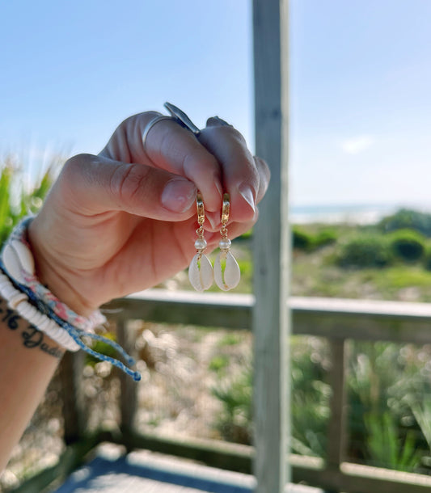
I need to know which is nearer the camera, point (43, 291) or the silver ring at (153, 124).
the silver ring at (153, 124)

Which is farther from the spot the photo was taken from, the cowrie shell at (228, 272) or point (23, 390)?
point (23, 390)

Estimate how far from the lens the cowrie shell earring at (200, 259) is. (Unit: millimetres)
257 mm

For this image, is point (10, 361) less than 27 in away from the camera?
yes

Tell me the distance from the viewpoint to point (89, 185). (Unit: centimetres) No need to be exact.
28 cm

